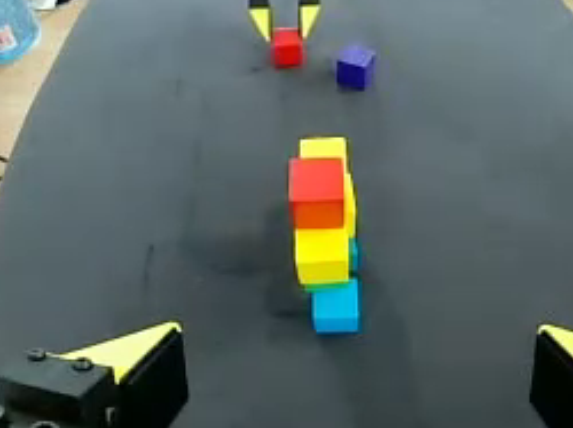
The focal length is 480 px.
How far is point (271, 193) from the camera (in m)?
0.405
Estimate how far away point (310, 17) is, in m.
0.498
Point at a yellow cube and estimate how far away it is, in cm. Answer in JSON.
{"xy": [322, 250], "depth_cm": 27.5}
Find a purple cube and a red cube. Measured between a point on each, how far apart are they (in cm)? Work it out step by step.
Purple cube: at (358, 60), depth ~ 47.1 cm
Red cube: at (317, 179), depth ~ 26.9 cm
Difference across the image ~ 11.1 cm
Depth difference = 47.1 - 26.9 = 20.2 cm
Straight-line distance = sqrt(difference across the image**2 + depth difference**2) = sqrt(11.1**2 + 20.2**2) = 23.0 cm
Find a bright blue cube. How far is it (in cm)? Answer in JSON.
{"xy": [338, 305], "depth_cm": 31.1}
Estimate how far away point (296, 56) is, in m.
0.499
